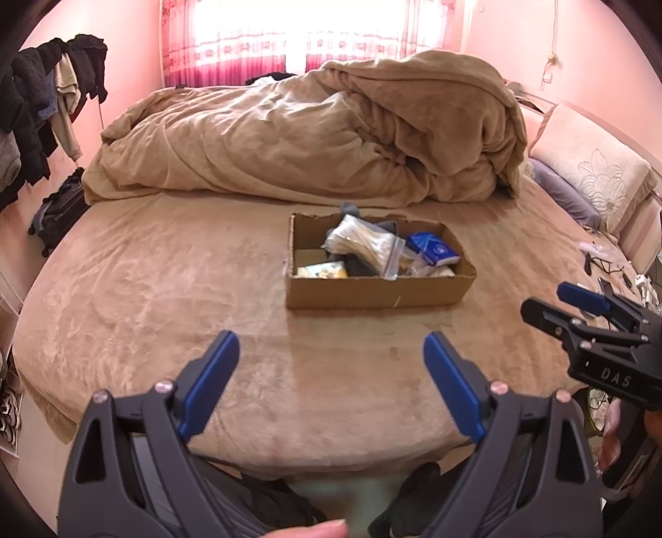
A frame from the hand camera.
distance camera the point at (511, 175)
A. 533 millimetres B. 1045 millimetres
Answer:
A
Estimate how far from the lens the point at (508, 157) is.
A. 224 millimetres B. 103 millimetres C. 488 millimetres D. 1064 millimetres
Answer:
C
What depth does the camera see the point at (292, 129) at?
A. 278 millimetres B. 443 millimetres C. 705 millimetres D. 175 millimetres
Answer:
B
How far does the camera sit from the point at (539, 353)?
A. 290 millimetres B. 1096 millimetres C. 149 millimetres D. 564 millimetres
Answer:
A
